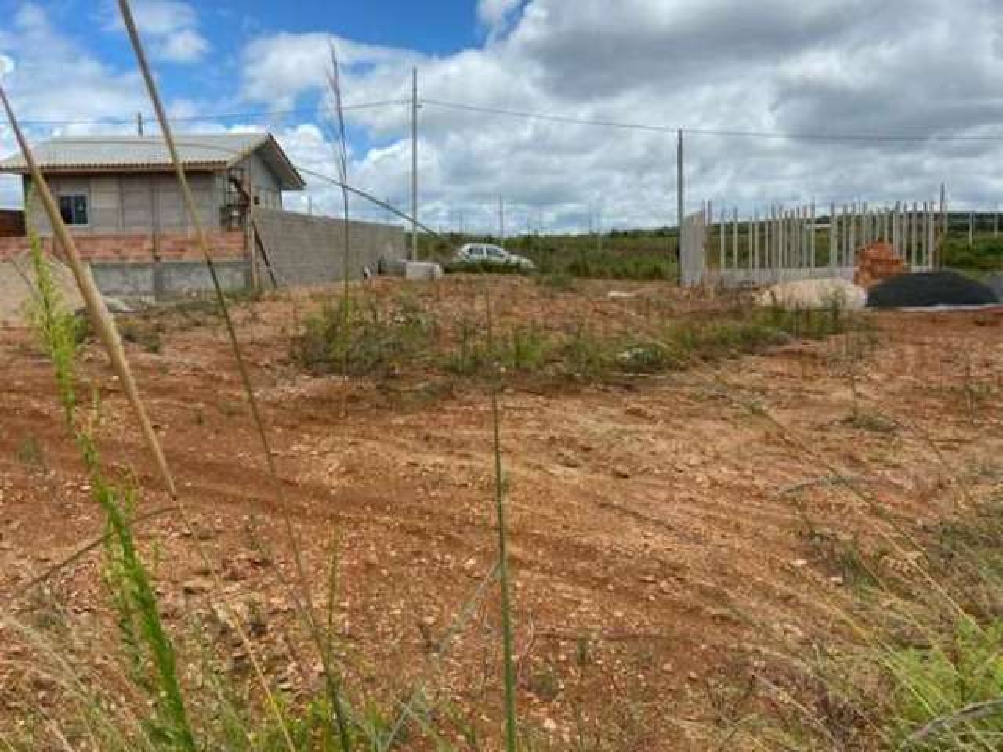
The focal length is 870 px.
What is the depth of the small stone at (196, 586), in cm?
257.6
